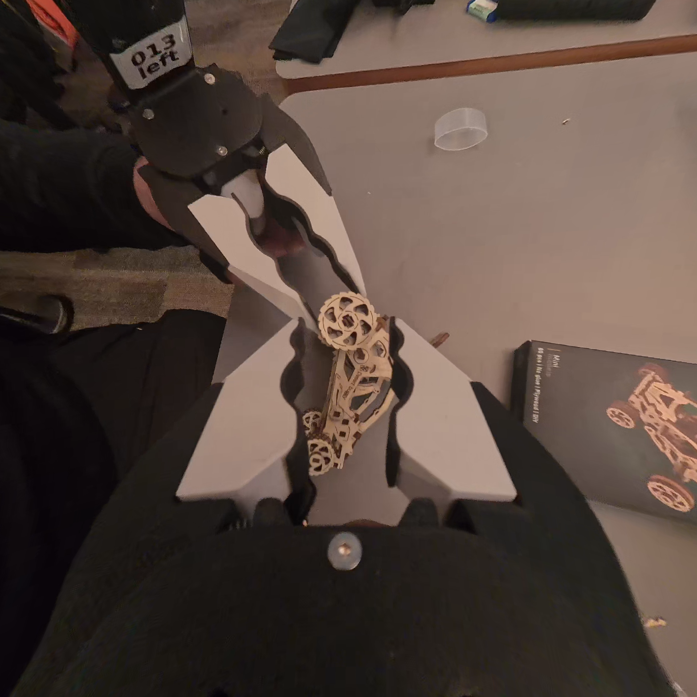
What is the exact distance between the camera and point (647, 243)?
22.3 centimetres

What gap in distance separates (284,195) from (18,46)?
1.75 metres

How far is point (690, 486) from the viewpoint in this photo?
163 millimetres

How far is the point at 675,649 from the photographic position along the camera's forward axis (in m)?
0.17

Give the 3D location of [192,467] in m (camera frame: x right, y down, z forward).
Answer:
(-0.036, 0.027, 0.067)

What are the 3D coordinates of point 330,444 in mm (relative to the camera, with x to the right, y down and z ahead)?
(-11, 58, 178)

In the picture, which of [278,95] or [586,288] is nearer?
[586,288]

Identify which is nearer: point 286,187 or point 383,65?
point 286,187

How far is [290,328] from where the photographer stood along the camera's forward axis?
0.12 metres

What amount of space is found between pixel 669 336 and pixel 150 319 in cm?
137.6

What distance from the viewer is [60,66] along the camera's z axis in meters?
1.59

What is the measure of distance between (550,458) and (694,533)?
0.21 metres

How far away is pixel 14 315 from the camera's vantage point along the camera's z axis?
1.16 meters

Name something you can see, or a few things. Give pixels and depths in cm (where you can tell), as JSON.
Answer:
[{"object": "clear ring", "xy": [460, 128]}, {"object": "car", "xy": [358, 392], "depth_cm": 17.7}]

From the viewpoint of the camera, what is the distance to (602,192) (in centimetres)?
23.9

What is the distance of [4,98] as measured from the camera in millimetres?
948

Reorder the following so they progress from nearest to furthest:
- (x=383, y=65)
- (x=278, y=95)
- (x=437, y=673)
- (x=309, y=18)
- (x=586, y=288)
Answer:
(x=437, y=673), (x=586, y=288), (x=383, y=65), (x=309, y=18), (x=278, y=95)

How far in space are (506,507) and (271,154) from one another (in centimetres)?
20.1
